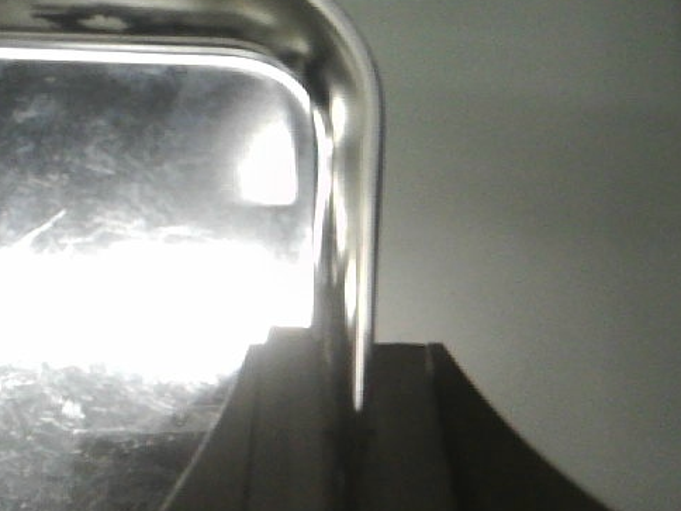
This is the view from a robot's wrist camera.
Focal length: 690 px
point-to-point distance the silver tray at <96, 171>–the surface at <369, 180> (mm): 63
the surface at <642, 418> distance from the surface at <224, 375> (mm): 1105
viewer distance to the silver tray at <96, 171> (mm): 156
